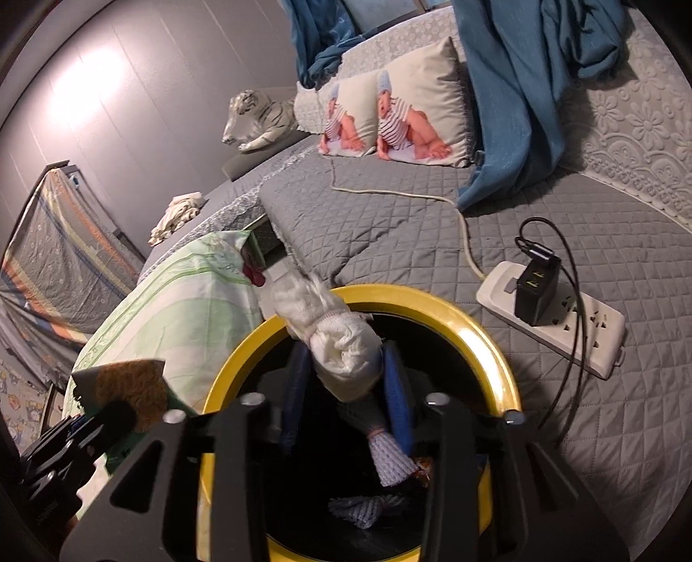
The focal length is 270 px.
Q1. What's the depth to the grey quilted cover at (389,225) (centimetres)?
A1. 52.8 cm

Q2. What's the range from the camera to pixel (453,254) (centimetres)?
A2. 39.4 cm

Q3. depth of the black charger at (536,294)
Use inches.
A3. 8.0 in

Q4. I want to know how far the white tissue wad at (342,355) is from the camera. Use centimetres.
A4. 11.2 cm

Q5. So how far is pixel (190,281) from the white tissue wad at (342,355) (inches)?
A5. 18.2 in

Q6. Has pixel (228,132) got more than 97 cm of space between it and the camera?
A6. yes

